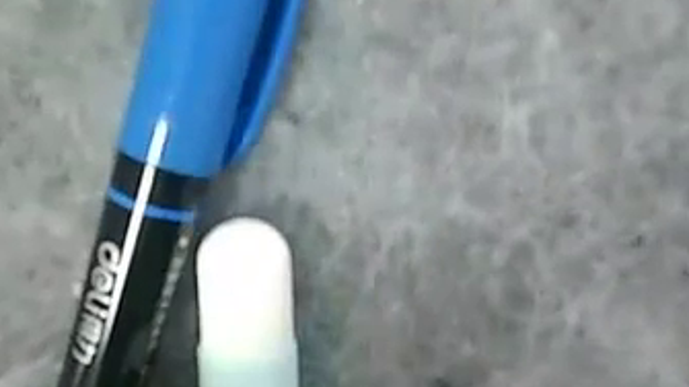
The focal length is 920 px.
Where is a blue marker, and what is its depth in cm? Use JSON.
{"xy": [225, 19], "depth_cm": 9.8}
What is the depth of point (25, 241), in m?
0.113
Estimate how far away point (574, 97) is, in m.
0.109
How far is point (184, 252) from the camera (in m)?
0.110
